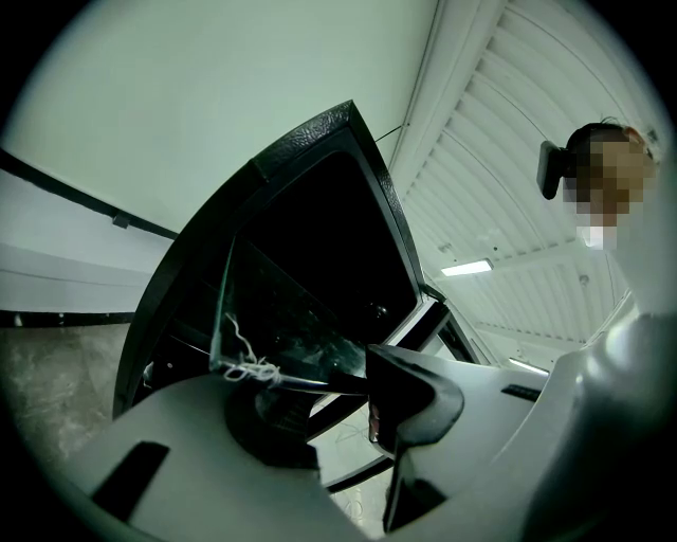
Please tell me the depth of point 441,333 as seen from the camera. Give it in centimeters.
about 28.5 cm
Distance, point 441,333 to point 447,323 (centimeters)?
about 3.5 cm
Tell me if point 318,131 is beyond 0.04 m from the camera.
yes
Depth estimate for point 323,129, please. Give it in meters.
about 0.104 m
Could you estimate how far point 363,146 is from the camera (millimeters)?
about 125 mm
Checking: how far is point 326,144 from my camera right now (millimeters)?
about 111 mm
